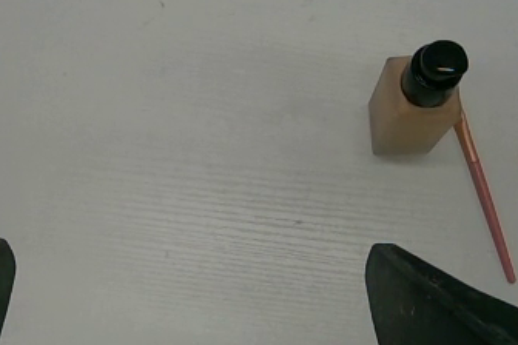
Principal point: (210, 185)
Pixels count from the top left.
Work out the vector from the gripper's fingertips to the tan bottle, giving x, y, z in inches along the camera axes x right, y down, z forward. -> (3.8, -2.0, 4.7)
